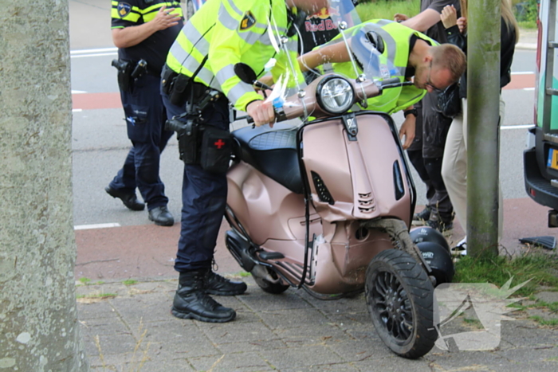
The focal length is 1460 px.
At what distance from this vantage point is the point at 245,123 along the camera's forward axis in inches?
682

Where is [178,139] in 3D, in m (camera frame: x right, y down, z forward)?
(-0.50, -0.23, 7.25)

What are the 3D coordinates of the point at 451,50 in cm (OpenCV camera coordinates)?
(77, -61, 653)

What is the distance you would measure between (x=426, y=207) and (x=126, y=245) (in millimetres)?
2467

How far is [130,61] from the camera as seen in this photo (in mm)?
11031

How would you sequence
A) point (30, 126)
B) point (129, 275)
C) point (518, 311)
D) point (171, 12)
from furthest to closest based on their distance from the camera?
point (171, 12)
point (129, 275)
point (518, 311)
point (30, 126)

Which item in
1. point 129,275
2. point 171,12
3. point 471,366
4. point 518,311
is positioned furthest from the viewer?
point 171,12

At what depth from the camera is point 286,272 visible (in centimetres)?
703

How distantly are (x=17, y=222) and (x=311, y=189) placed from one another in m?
3.06

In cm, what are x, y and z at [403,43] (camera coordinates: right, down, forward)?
(57, -65, 661)

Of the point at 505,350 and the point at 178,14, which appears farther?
the point at 178,14

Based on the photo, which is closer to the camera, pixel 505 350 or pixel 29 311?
pixel 29 311

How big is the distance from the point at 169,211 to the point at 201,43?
523 centimetres

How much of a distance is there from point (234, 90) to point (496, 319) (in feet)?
5.81

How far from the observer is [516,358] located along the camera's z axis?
20.3 feet

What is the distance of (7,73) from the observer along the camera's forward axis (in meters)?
3.41

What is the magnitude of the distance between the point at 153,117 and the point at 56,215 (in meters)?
7.60

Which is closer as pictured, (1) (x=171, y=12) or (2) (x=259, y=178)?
(2) (x=259, y=178)

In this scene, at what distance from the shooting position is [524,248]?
9.72 metres

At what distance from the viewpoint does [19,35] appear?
342 centimetres

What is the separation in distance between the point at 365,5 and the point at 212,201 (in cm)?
2793

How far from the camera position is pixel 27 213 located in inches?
141

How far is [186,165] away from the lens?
736 centimetres
